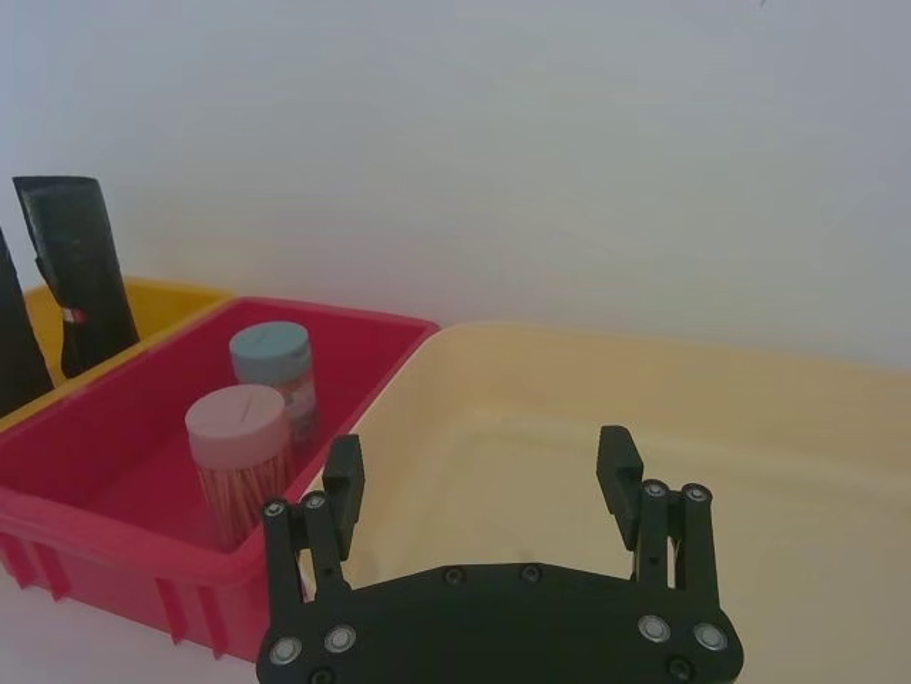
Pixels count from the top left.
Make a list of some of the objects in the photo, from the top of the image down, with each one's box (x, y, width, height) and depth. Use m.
1. black package: [13, 177, 125, 201]; 0.377 m
2. black package: [0, 232, 53, 184]; 0.340 m
3. yellow plastic bin: [0, 276, 232, 156]; 0.476 m
4. red plastic bin: [0, 298, 437, 362]; 0.337 m
5. blue lidded jar: [229, 321, 88, 124]; 0.342 m
6. beige plastic bin: [346, 323, 565, 361]; 0.395 m
7. pink lidded toothpick jar: [185, 385, 108, 165]; 0.272 m

